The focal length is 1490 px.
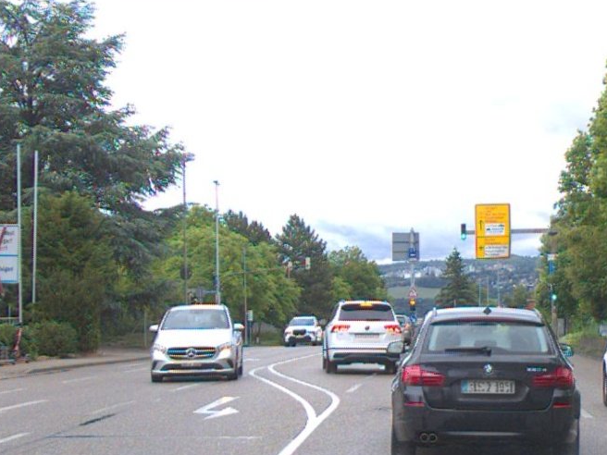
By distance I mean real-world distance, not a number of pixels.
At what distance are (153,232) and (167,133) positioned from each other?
7.00m

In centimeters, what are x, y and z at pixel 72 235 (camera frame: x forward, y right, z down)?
(5703, -852, 30)

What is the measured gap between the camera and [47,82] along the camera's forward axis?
6666cm

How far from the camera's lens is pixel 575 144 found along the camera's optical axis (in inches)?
2183

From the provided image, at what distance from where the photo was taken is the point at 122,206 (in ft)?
214

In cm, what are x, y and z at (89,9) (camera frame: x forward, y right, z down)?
(6871, -944, -921)

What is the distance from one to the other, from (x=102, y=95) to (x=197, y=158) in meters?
4.99

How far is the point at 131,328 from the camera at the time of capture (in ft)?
238

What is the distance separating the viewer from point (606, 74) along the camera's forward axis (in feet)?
159

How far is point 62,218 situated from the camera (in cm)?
5761

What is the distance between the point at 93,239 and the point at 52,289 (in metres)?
3.38

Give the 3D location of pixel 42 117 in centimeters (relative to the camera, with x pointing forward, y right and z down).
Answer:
(6756, -1135, -453)

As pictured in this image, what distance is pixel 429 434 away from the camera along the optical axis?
13100mm

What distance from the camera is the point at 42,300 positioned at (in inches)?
2285

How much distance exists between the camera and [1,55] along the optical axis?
66.2 meters

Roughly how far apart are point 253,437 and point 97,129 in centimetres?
4993
